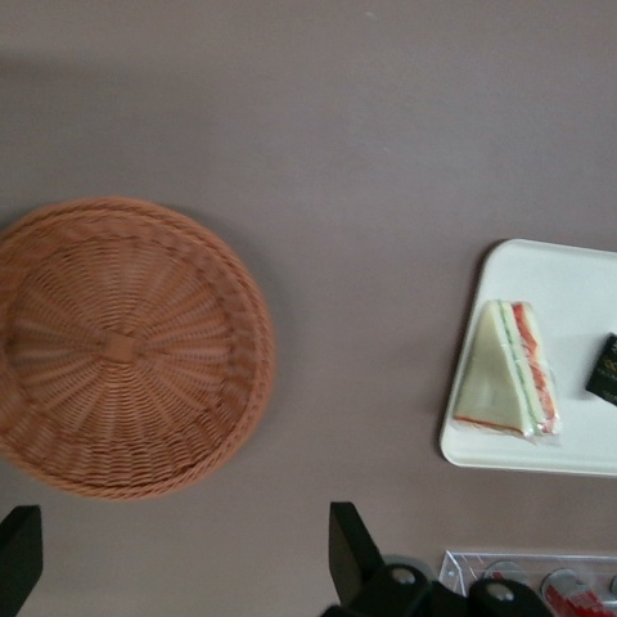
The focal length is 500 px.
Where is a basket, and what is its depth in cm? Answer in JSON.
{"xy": [112, 330], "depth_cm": 49.8}
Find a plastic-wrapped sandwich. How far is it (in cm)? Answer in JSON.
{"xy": [505, 391], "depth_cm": 50.4}
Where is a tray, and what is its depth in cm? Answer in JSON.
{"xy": [589, 295], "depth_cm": 55.2}
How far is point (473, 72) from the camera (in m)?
0.481
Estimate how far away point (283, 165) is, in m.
0.485
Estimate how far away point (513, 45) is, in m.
0.478
